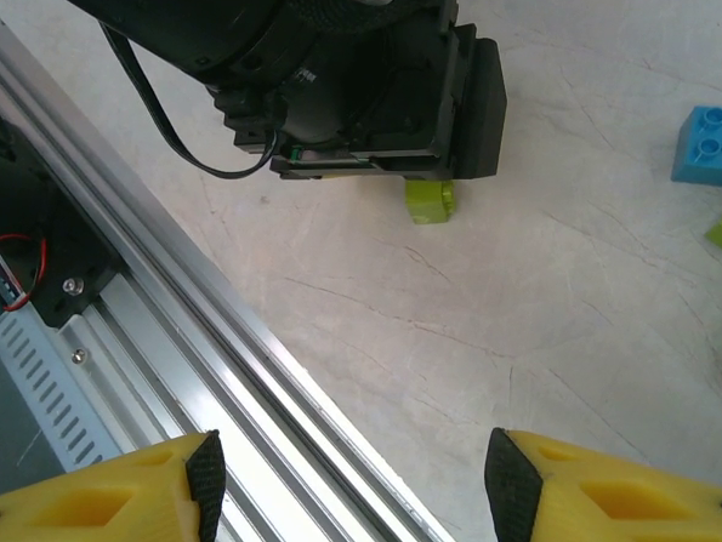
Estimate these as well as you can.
Where along the depth axis is pixel (620, 370), counting from the camera? (Unit: m)

0.232 m

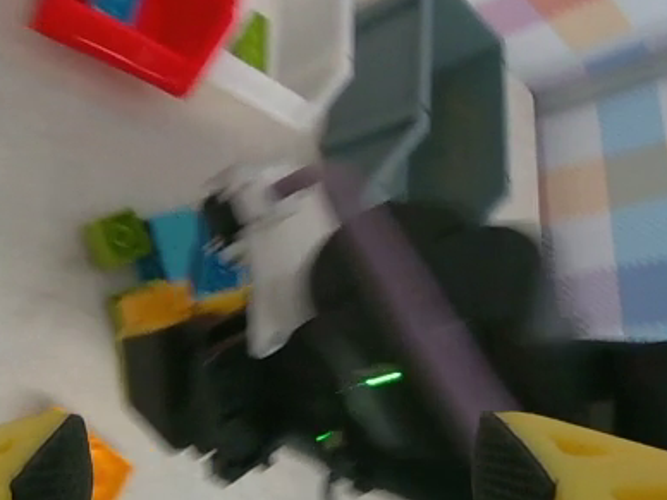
Where along the depth axis is pixel (19, 59), counting from the camera? (Unit: m)

0.406 m

